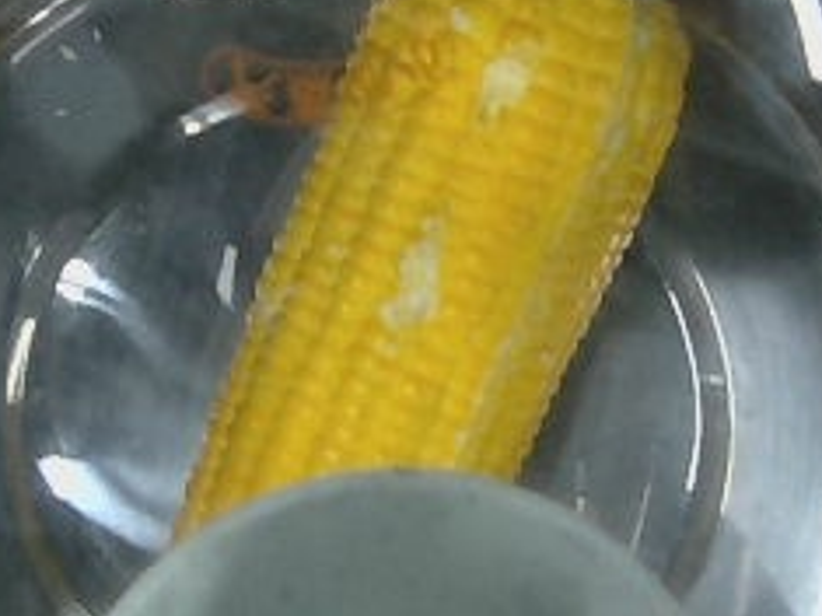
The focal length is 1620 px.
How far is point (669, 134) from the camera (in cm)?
24.5
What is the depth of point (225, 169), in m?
0.28
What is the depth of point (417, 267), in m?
0.24
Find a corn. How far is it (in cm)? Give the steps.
Location: (508, 106)
Edges: (294, 206), (586, 325)
Size in the image = √((586 − 294)² + (325 − 206)²) = 315 px
Physical size ≈ 4.8 cm
Depth = focal length × physical size ÷ size in the image = 1620 × 4.8 ÷ 315 = 24.7 cm
